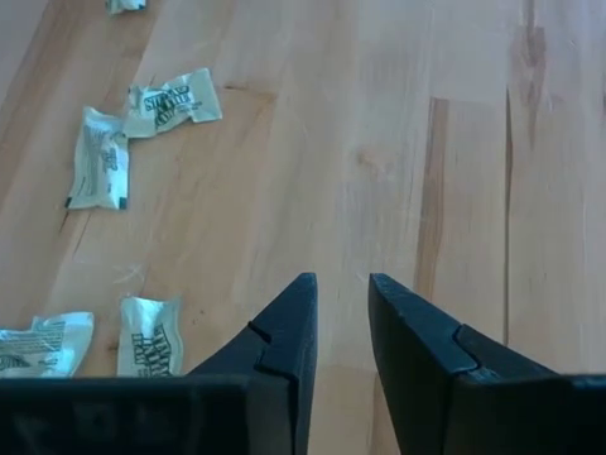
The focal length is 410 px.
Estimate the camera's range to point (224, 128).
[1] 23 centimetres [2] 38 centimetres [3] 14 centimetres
1
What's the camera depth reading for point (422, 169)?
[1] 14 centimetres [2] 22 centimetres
2
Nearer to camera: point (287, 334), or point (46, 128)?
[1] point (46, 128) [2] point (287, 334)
2
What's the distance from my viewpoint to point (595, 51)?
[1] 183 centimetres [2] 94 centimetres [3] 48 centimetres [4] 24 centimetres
4
